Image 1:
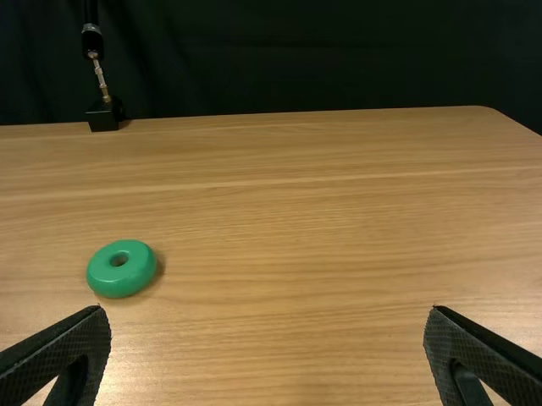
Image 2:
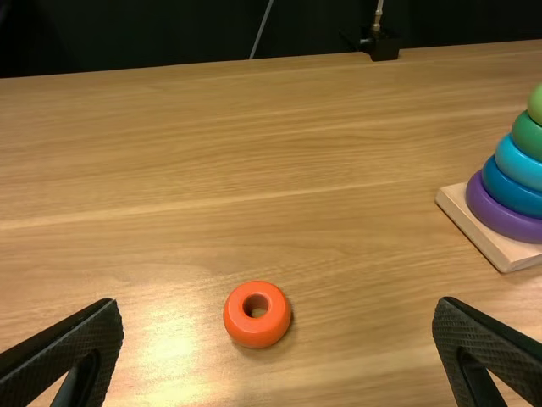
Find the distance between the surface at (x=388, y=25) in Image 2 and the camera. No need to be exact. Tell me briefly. Maybe 60 cm.
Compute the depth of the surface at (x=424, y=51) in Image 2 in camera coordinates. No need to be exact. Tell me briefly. Its depth is about 58 cm.
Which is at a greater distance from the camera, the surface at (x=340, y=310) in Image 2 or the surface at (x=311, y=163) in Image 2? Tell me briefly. The surface at (x=311, y=163) in Image 2, it's more distant.
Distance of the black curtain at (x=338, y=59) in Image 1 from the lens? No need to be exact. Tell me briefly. Maybe 64 cm.
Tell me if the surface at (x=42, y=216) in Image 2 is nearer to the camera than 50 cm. Yes
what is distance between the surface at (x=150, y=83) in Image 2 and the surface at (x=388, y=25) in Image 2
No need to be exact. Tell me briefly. roughly 43 cm
